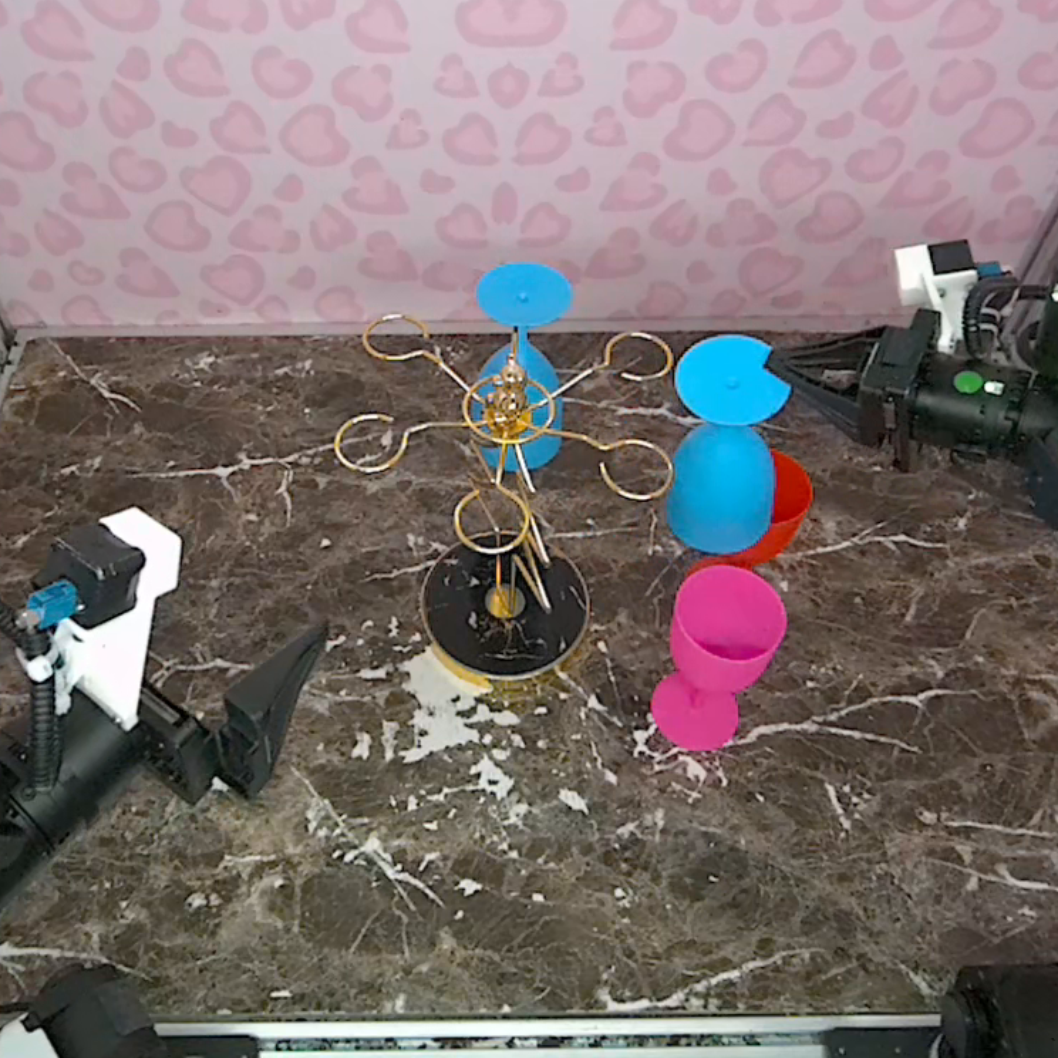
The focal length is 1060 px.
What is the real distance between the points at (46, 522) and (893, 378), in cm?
81.1
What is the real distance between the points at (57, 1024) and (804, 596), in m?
0.708
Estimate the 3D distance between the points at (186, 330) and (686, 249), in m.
0.582
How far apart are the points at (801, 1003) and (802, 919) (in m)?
0.059
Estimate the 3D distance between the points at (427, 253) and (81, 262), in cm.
39.0
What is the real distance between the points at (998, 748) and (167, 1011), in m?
0.709
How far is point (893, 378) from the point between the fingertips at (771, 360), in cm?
10.3
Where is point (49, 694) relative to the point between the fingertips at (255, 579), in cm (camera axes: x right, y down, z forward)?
-5.6, 2.5, -13.7
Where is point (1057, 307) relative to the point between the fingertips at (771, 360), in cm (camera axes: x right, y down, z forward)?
11.7, -2.2, -13.3
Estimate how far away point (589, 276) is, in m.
1.215
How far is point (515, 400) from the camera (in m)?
0.758
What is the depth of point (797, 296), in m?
1.244
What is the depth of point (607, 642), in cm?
97.7
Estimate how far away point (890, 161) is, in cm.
110.5
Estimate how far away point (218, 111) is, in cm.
105.1
